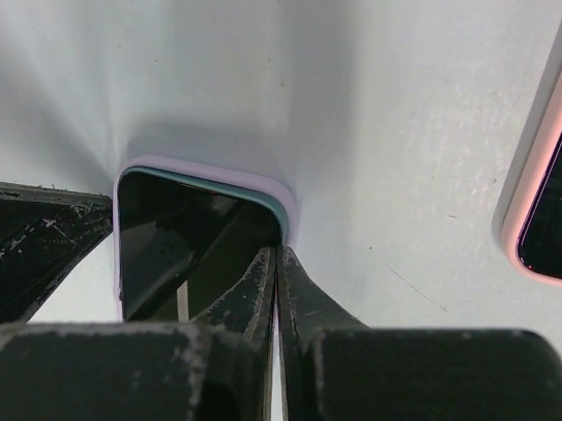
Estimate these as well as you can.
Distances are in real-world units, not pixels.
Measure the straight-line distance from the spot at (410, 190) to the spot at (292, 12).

7.8 centimeters

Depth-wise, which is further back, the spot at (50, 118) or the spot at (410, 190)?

the spot at (50, 118)

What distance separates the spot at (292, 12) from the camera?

14.5 centimeters

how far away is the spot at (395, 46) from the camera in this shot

13.8 centimeters

